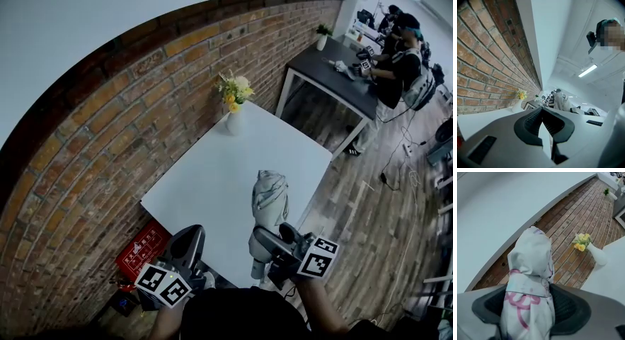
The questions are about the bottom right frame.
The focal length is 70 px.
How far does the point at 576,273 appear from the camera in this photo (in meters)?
0.549

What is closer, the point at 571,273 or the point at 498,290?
the point at 498,290

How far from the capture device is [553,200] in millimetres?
543

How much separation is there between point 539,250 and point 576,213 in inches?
33.08

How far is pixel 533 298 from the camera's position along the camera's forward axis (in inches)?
3.15

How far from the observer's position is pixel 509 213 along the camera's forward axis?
50.3 cm

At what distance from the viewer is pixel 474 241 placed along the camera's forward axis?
0.452m

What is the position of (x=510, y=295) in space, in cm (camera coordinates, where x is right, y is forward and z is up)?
(-3.7, 7.7, -5.2)

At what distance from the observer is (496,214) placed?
0.503 meters

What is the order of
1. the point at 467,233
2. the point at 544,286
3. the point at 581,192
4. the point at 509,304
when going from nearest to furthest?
the point at 509,304 → the point at 544,286 → the point at 467,233 → the point at 581,192

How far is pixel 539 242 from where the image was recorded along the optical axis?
10.1 cm

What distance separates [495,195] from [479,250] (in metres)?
0.774

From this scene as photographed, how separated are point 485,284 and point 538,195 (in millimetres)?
1041

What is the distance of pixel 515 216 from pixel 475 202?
869 millimetres

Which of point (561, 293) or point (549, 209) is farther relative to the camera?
point (549, 209)

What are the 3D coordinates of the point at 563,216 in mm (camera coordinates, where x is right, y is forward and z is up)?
(245, 651, 400)

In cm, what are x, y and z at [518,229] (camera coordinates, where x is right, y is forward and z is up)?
(-17.0, 47.4, 19.9)

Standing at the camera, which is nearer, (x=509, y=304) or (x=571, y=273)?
(x=509, y=304)

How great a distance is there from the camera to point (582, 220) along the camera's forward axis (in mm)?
646

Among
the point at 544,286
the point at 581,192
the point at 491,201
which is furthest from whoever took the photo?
the point at 581,192

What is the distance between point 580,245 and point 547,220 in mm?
400

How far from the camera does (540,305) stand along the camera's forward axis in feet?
0.256

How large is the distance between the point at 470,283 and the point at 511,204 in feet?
2.717
